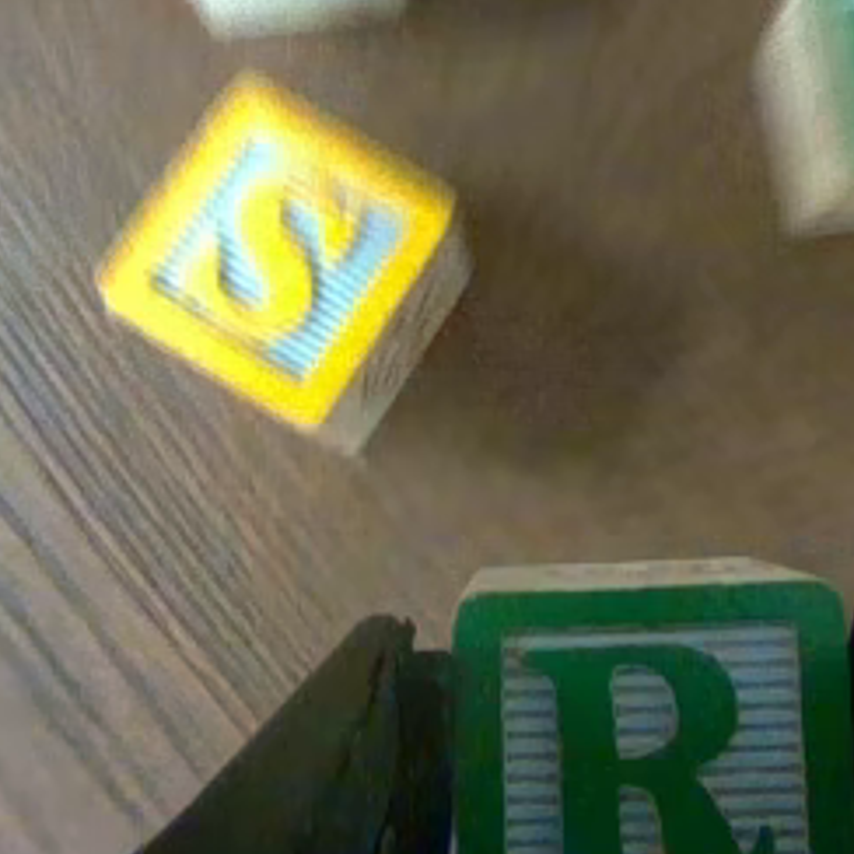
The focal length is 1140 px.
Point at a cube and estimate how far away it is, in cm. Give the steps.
Location: (656, 736)
Edges: (456, 729), (852, 729)
Size in the image = 852 − 456 = 396 px
True size ≈ 2.8 cm
Depth = focal length × true size / size in the image = 1140 × 2.8 / 396 = 8.1 cm
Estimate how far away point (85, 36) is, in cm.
17.0
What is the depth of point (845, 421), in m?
0.160
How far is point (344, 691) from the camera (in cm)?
7.5
